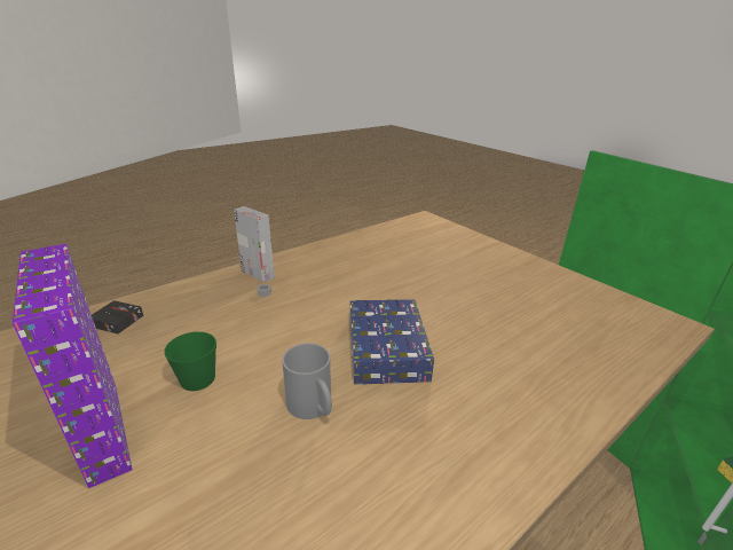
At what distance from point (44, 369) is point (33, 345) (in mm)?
36

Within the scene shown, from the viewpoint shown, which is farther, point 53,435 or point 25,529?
point 53,435

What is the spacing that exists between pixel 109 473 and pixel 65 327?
9.98 inches

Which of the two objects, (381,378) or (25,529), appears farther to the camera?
(381,378)

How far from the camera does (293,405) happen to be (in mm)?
715

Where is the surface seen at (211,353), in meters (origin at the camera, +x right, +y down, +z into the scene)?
(-0.275, 0.139, 0.753)

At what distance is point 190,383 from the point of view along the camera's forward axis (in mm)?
760

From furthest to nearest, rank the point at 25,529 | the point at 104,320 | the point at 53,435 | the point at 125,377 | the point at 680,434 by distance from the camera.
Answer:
the point at 680,434 > the point at 104,320 > the point at 125,377 > the point at 53,435 > the point at 25,529

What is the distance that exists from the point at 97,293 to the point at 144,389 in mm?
1783

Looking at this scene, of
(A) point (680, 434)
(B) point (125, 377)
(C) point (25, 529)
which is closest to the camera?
(C) point (25, 529)

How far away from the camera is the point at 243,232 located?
1093mm

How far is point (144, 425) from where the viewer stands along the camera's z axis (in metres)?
0.703

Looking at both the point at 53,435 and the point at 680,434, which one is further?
the point at 680,434

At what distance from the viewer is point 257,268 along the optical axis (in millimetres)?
1117

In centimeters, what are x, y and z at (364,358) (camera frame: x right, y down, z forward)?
(-0.3, 15.2, 78.1)

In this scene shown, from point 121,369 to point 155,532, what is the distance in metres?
0.363

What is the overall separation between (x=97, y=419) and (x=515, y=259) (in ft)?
3.616

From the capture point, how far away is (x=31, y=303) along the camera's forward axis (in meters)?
0.499

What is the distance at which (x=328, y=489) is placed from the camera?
612 mm

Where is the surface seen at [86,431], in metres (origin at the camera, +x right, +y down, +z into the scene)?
(-0.372, 0.208, 0.565)

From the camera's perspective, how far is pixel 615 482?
134.7cm

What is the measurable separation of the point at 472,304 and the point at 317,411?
0.505 meters

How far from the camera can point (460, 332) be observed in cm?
94.9
